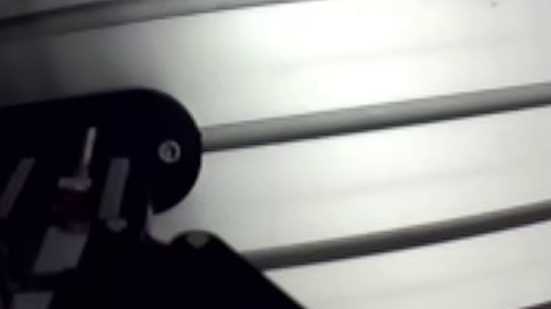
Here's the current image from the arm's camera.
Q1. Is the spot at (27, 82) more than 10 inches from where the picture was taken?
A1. nope

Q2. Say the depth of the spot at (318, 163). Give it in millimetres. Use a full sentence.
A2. The distance between the lens and the spot at (318, 163) is 224 millimetres.

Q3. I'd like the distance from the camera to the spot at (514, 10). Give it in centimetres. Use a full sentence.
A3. The distance between the lens and the spot at (514, 10) is 21.8 centimetres.

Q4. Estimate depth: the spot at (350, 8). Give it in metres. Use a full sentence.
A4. From the lens, the spot at (350, 8) is about 0.211 metres away.

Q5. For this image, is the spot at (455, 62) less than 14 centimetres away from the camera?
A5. nope

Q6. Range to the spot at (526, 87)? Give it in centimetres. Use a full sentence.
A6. The estimated depth of the spot at (526, 87) from the camera is 23.2 centimetres.

